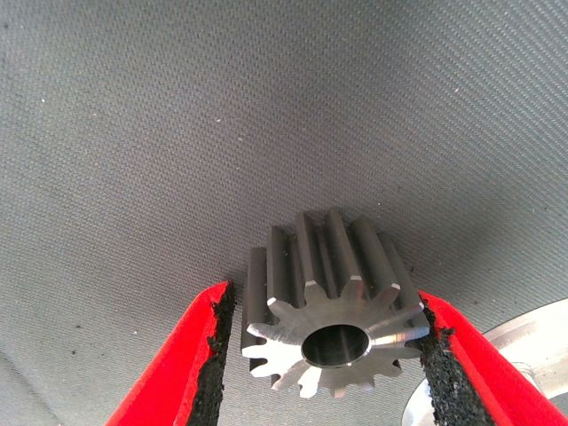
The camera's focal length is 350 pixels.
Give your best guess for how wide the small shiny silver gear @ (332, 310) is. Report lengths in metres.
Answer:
Approximately 0.041 m.
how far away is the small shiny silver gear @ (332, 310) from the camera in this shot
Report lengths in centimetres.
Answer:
Approximately 6.9 cm.
